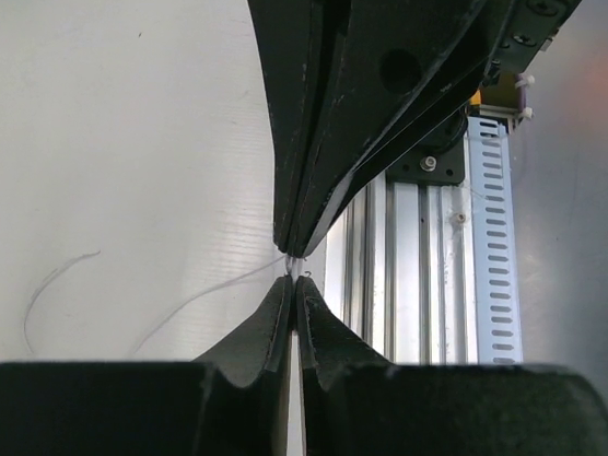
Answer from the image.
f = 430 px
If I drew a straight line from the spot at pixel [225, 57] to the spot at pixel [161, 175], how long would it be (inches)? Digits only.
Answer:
5.0
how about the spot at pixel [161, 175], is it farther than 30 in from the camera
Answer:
No.
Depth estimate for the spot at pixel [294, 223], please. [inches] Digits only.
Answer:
5.2
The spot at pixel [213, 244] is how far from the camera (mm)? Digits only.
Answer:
344
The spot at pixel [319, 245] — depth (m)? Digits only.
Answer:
0.357
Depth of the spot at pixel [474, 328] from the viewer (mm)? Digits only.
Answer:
352
